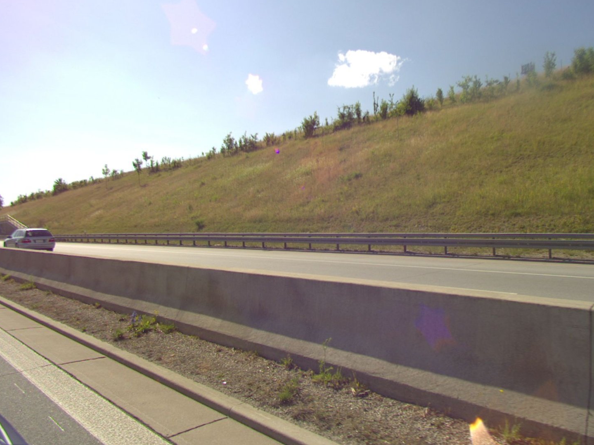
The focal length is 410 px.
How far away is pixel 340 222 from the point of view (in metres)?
25.8

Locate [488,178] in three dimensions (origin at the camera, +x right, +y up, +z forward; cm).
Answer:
(1113, 249, 2327)

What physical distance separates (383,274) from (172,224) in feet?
111

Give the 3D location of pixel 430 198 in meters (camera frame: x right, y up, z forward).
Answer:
(7.74, 1.33, 23.38)

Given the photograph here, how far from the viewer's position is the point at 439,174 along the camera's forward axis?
2653cm

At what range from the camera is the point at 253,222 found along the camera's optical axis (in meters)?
32.2

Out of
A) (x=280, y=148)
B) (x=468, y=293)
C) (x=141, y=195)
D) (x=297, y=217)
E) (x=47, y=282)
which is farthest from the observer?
(x=141, y=195)

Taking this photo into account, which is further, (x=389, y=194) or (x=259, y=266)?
(x=389, y=194)

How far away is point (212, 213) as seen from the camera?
39047mm

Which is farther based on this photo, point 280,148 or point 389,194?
point 280,148

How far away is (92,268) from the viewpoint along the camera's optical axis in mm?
8510

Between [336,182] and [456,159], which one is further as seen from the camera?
[336,182]

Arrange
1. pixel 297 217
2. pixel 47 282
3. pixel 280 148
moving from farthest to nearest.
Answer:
1. pixel 280 148
2. pixel 297 217
3. pixel 47 282

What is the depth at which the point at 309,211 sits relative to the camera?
29275 millimetres

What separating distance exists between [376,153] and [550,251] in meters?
22.6

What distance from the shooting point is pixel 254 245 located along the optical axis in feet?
88.9

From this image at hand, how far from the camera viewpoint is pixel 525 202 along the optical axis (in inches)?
744

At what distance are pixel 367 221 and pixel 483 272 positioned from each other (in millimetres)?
13445

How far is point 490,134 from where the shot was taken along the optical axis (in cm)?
3044

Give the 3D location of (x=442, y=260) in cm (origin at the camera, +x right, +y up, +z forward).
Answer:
(566, -142, 1564)

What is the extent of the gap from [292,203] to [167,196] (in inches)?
1221

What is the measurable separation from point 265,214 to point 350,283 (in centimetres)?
2303

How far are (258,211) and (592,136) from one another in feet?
78.0
